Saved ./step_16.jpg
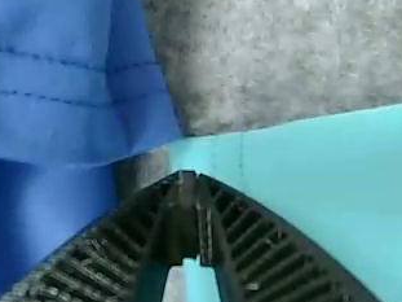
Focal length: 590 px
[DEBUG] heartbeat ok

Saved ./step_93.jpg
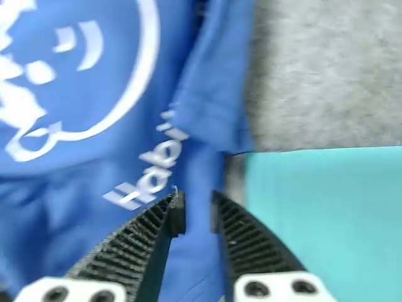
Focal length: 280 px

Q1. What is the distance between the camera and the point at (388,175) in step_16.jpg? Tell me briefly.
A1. 0.122 m or so.

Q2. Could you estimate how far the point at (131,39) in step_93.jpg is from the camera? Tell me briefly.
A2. It's 0.123 m away.

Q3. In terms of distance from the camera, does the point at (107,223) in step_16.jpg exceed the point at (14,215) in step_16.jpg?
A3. no

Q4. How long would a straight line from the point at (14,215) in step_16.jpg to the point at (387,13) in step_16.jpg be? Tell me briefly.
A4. About 0.096 m apart.

